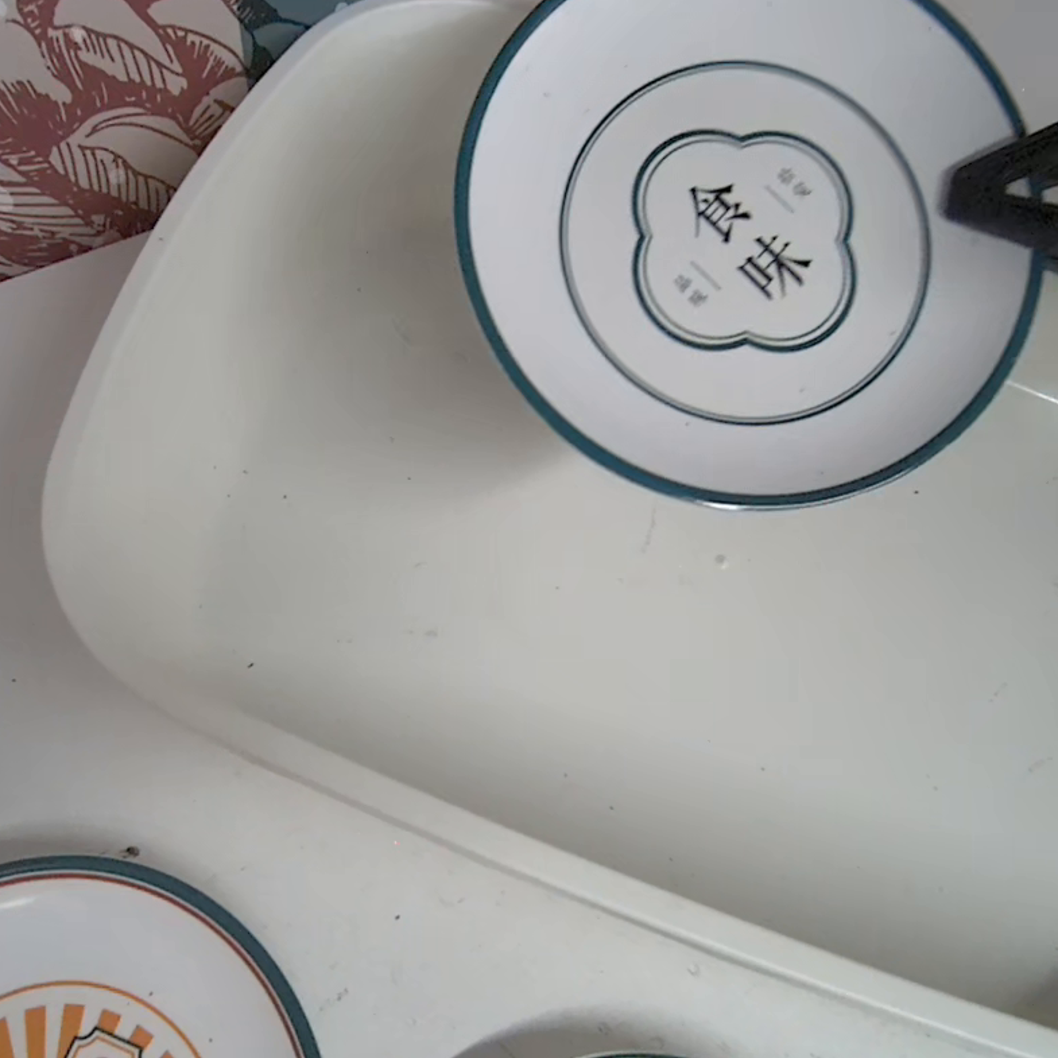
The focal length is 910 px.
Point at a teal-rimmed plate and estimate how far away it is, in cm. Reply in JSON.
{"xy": [739, 307], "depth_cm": 28.9}
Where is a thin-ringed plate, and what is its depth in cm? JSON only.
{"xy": [65, 1004], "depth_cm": 29.7}
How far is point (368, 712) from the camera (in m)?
0.342
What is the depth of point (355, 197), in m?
0.415
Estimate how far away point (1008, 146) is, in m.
0.279
